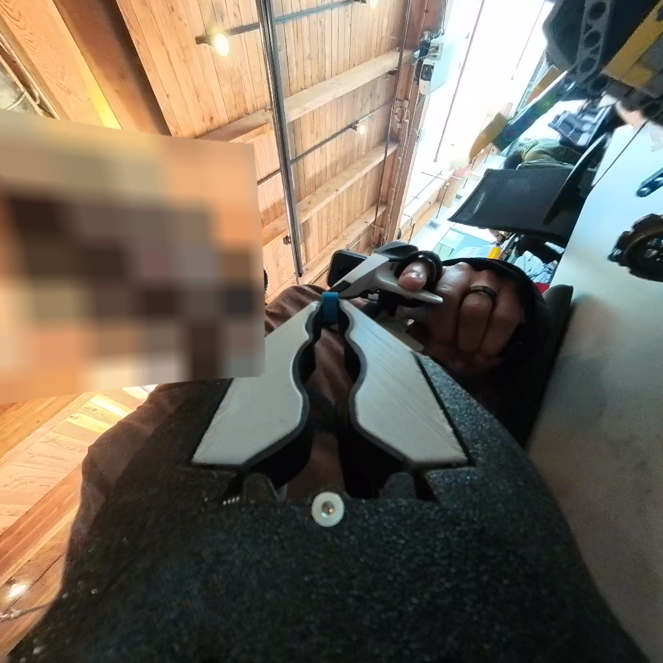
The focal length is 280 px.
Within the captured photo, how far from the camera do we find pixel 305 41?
2906 millimetres

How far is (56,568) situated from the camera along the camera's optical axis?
3.53 metres

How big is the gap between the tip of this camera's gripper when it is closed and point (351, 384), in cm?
24.2

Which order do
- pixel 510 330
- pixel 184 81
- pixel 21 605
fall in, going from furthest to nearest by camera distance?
pixel 21 605 > pixel 184 81 > pixel 510 330

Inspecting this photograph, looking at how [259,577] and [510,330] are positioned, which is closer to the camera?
[259,577]

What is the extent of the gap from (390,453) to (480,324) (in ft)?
0.59

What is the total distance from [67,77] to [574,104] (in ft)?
16.39

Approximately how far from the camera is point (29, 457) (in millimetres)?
2742

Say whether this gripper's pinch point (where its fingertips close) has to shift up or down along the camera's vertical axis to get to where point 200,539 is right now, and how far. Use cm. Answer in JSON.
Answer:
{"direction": "down", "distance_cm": 5.1}

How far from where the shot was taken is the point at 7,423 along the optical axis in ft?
7.73

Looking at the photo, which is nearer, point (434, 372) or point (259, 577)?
point (259, 577)

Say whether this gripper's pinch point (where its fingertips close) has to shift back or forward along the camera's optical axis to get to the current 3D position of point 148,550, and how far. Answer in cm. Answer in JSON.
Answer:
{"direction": "back", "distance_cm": 10.5}

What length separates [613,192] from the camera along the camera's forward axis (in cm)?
35.9

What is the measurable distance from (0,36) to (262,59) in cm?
212.5

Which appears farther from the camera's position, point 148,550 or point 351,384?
point 351,384

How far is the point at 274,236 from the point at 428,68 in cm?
305.9

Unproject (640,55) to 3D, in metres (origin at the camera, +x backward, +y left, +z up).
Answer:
(-0.107, -0.119, 0.106)

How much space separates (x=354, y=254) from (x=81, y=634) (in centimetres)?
30.0

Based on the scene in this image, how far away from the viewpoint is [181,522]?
0.173ft

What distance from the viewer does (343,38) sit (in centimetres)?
326.5

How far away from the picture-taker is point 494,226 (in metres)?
1.09

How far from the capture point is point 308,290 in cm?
48.5

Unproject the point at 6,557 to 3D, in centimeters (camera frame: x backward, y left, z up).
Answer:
(-287.1, 335.2, -232.9)

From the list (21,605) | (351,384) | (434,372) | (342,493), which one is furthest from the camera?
(21,605)

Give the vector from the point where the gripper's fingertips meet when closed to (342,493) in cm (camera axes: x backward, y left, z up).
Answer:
(-14.7, -1.3, -18.9)

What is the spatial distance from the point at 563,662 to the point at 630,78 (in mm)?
188

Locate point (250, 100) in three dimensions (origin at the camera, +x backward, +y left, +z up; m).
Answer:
(-2.752, 0.801, 2.287)
